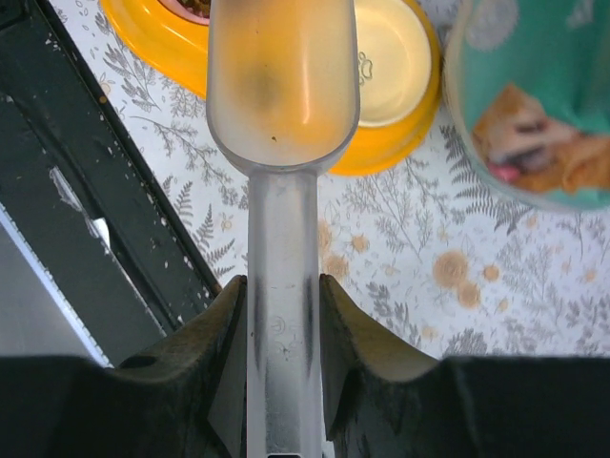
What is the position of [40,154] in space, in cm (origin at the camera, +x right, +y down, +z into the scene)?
(-24.6, -7.0, 37.0)

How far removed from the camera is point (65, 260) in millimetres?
382

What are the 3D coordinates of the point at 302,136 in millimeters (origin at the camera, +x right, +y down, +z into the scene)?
(-1, -30, 137)

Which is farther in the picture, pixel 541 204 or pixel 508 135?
pixel 541 204

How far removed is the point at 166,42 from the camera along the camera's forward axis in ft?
1.207

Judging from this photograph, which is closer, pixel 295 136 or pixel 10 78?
pixel 295 136

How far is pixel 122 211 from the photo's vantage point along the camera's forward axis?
394mm

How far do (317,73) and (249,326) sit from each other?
86mm

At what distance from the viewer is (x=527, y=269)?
51.7cm

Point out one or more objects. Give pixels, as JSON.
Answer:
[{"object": "clear plastic scoop", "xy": [281, 81]}]

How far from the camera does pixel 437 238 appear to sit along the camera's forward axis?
0.483 meters

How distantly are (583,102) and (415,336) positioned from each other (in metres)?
0.355

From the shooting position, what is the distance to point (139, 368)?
6.5cm

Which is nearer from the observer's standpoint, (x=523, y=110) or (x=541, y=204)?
(x=523, y=110)

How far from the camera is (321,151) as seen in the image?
138mm

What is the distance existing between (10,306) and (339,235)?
0.333m

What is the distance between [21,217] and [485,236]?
1.628 feet

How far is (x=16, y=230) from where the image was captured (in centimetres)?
37.0
